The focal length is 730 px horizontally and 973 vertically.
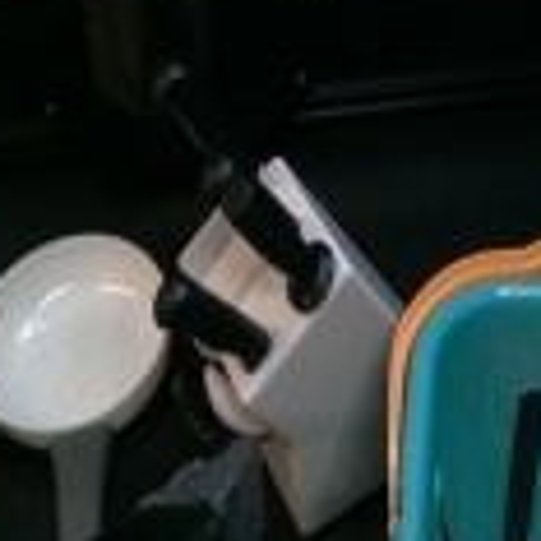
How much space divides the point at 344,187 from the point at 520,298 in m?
0.24

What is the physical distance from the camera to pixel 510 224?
470mm

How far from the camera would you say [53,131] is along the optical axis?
0.54 metres

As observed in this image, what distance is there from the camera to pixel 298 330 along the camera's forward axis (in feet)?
0.94

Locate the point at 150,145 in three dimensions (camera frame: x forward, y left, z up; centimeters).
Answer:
(50.7, 7.7, 6.1)

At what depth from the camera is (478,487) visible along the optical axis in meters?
0.30

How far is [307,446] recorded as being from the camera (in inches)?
12.48

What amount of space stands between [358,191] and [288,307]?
0.739ft

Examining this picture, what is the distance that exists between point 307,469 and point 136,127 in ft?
0.81

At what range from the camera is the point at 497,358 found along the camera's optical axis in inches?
11.05

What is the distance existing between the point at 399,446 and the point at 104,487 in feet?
0.59

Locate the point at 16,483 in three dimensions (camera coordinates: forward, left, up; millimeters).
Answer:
(391, 130, -83)

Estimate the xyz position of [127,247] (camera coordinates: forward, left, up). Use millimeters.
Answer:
(448, 82, 9)

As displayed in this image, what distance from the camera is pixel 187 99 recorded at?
279mm

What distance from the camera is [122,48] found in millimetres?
473

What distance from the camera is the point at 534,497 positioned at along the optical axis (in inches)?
12.16
